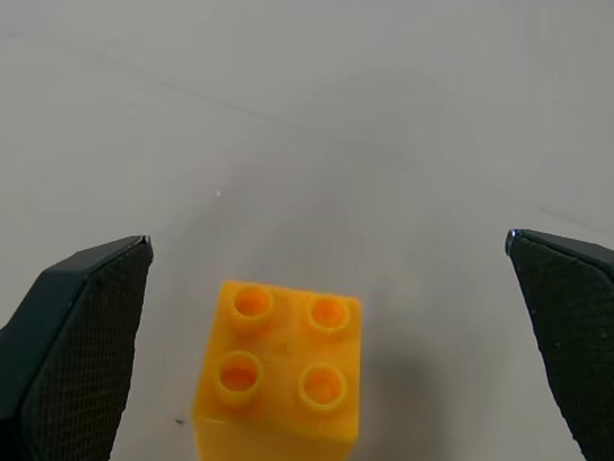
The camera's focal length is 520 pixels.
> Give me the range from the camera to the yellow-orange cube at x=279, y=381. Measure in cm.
11 centimetres
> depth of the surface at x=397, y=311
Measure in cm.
16 centimetres
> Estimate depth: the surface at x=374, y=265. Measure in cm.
17 centimetres
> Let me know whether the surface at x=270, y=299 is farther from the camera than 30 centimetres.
Nope
